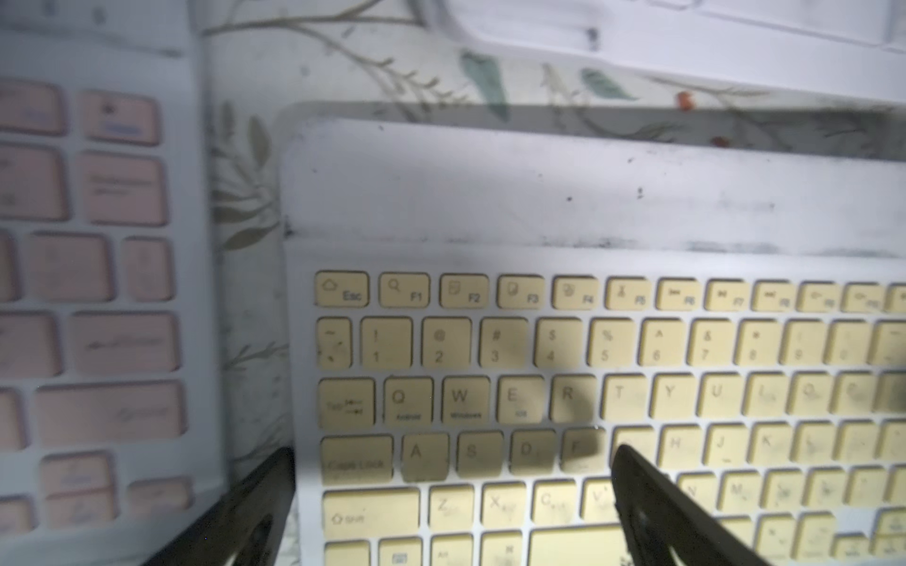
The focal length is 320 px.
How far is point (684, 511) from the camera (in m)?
0.07
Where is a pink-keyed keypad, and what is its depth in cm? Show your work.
Location: (92, 392)
Endpoints: (96, 89), (96, 527)
Size in the image = 527 - 89 = 438 px
True size ~ 10.4 cm
Distance from the camera = focal length * true size / size in the image = 320 * 10.4 / 438 = 7.6 cm
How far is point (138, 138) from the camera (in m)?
0.07
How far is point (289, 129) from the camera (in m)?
0.08
